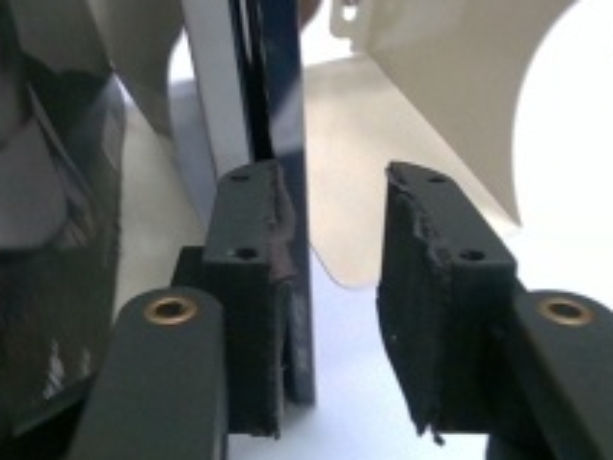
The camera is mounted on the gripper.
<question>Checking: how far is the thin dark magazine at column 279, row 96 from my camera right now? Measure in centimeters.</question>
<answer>~12.8 centimeters.</answer>
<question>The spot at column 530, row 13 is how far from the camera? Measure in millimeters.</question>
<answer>~225 millimeters.</answer>
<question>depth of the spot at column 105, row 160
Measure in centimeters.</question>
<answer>~24.8 centimeters.</answer>
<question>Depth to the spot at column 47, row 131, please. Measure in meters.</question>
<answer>~0.196 meters.</answer>
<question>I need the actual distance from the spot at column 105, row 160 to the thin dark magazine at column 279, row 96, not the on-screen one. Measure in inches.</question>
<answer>~5.6 inches.</answer>
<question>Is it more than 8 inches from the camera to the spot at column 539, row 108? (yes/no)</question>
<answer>Yes.</answer>
